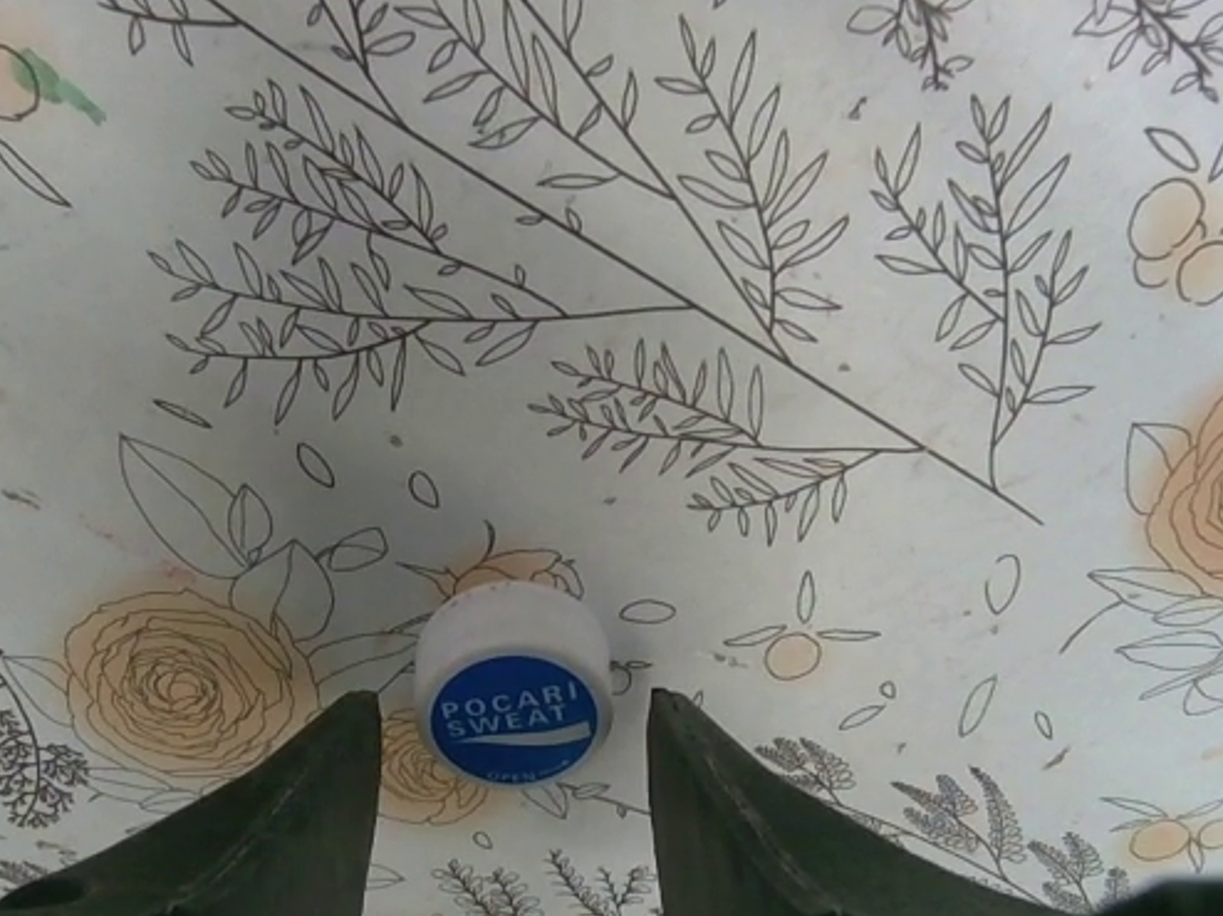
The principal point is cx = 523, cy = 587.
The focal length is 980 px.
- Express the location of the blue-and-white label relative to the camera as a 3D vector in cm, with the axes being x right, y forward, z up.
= (-0.1, 13.2, -1.8)
